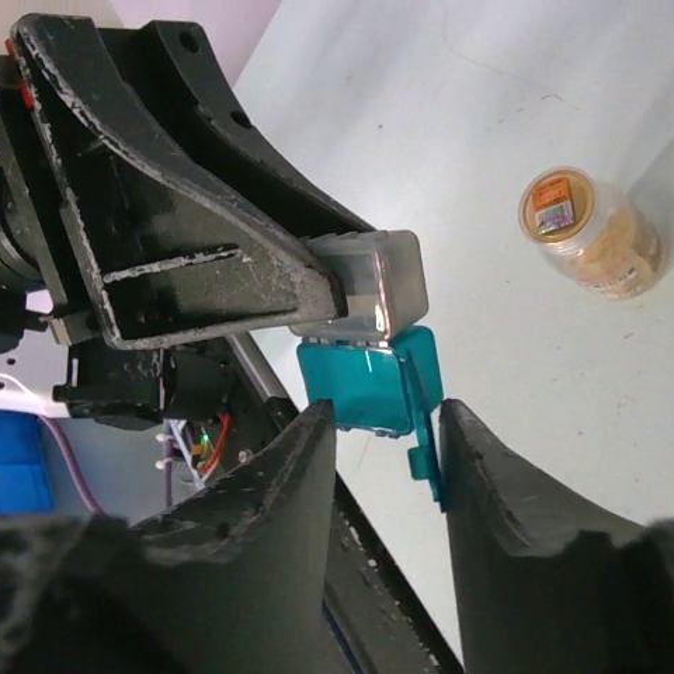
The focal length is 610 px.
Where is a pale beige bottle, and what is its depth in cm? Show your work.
Position in the image: (597, 242)
Edge pixels: (555, 267), (628, 201)
Size in the image = √((628 − 555)² + (267 − 201)²) = 98 px
Physical size ≈ 4.6 cm
Depth = focal length × physical size / size in the image = 610 × 4.6 / 98 = 28.6 cm
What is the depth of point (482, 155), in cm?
43.5
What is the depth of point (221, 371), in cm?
55.4
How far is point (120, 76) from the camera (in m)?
0.18
